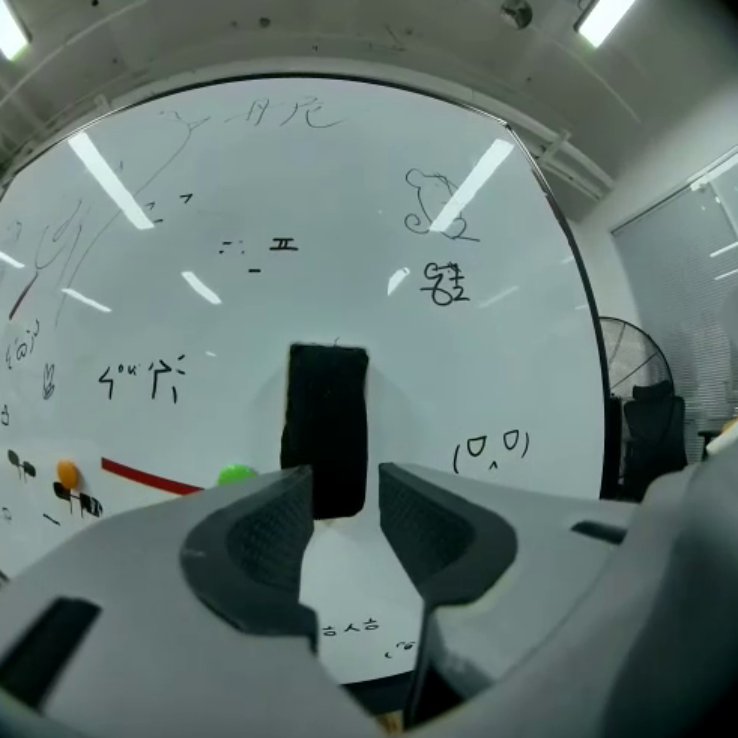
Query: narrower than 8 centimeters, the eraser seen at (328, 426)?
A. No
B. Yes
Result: B
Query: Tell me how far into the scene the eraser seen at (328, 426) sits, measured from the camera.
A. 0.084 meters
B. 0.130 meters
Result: B
